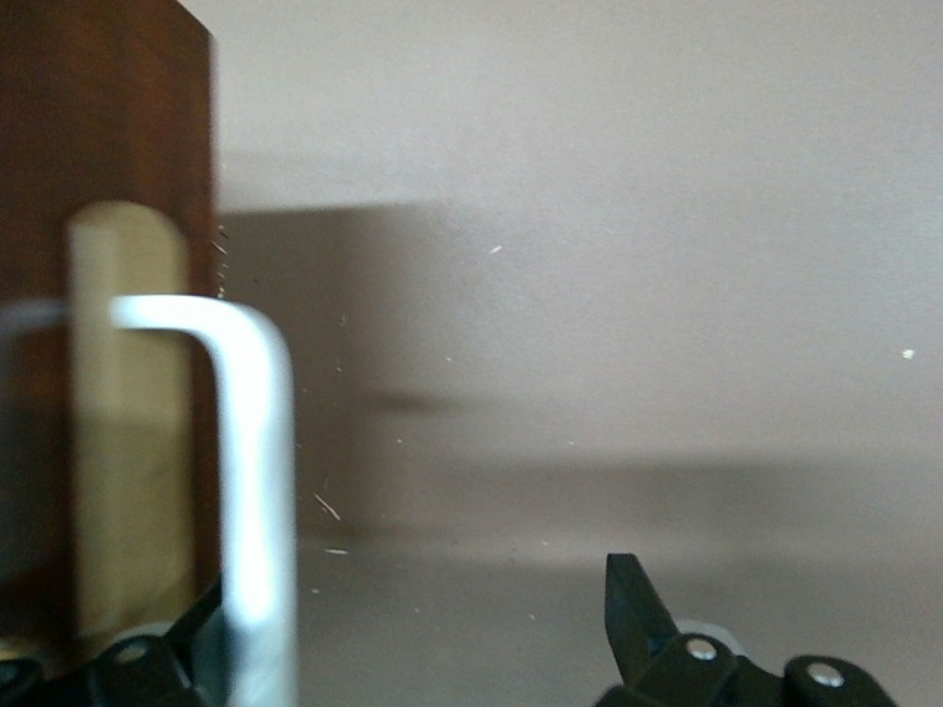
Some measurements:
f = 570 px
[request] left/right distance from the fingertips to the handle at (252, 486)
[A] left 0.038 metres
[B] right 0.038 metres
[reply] A
